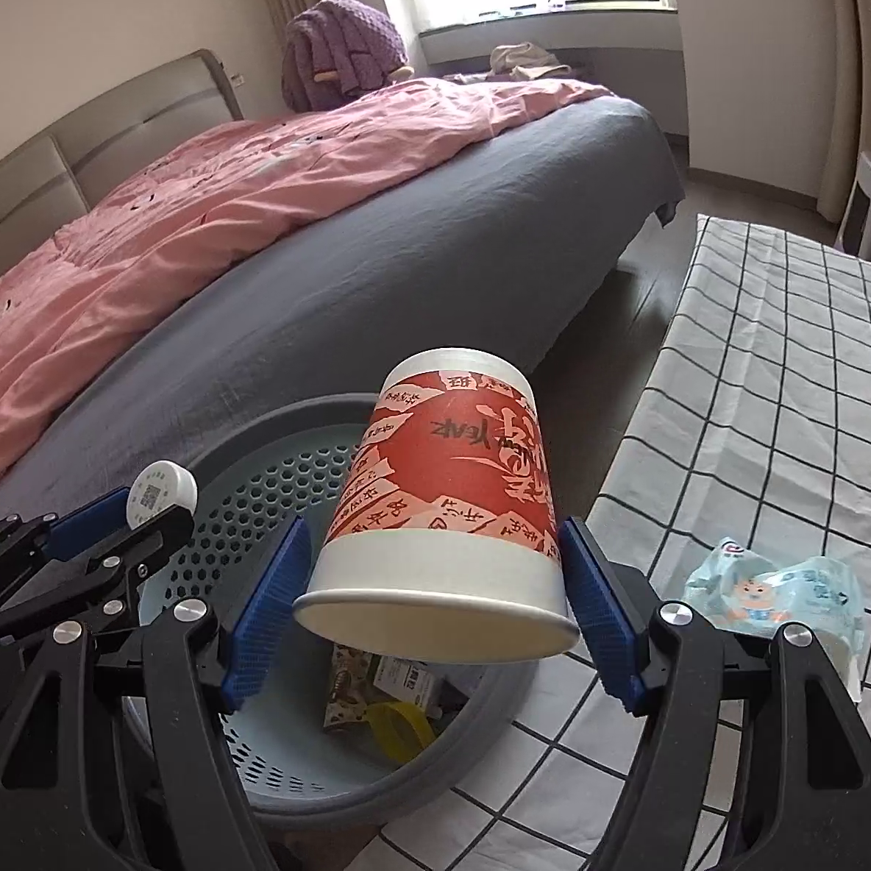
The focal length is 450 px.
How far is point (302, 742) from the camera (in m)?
0.286
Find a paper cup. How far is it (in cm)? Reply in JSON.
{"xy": [449, 504], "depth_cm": 9.6}
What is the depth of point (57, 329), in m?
0.408
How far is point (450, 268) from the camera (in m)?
0.466
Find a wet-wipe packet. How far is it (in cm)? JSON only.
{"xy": [776, 596], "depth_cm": 13.5}
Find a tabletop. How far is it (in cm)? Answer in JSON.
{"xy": [802, 371], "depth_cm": 23.8}
